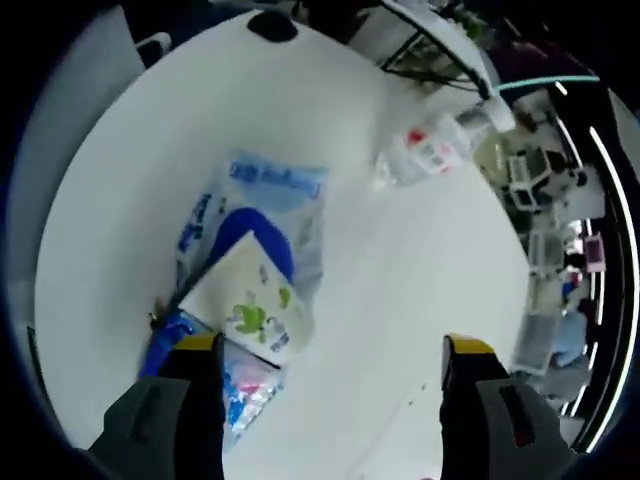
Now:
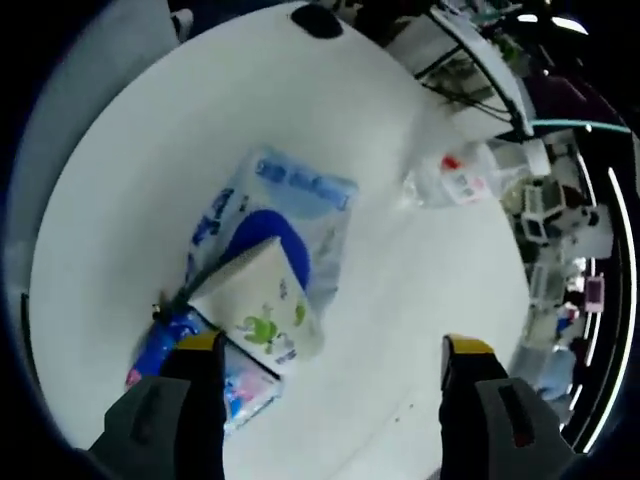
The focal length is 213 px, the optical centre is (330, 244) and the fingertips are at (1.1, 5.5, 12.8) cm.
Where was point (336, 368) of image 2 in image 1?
[336, 354]
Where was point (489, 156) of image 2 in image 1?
[451, 121]
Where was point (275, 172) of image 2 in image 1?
[247, 172]
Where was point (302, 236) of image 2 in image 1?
[281, 228]
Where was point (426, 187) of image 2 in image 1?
[398, 166]
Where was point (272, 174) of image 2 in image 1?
[244, 174]
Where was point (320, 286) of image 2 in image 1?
[305, 274]
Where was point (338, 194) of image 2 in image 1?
[309, 183]
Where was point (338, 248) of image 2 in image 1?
[317, 235]
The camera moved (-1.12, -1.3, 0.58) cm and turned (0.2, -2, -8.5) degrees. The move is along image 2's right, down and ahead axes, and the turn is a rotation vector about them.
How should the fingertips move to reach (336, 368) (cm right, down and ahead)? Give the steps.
In image 1: (336, 354)
Lens distortion: too large to triangulate
Depth by eye ~ 20.9 cm
Right of the camera ~ 0.7 cm
Down from the camera ~ 13.8 cm
Offset = (right, down, depth) - fingertips = (0.7, 13.8, 20.9) - (1.1, 5.5, 12.8) = (-0.4, 8.3, 8.1) cm
Would closing now pinch that exact spot? no
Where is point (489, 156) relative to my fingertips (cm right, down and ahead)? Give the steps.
In image 1: (451, 121)
Lens distortion: too large to triangulate
Depth by eye ~ 14.0 cm
Right of the camera ~ 14.4 cm
Down from the camera ~ -8.0 cm
Offset = (right, down, depth) - fingertips = (14.4, -8.0, 14.0) - (1.1, 5.5, 12.8) = (13.3, -13.5, 1.2) cm
Would closing now pinch that exact spot? no
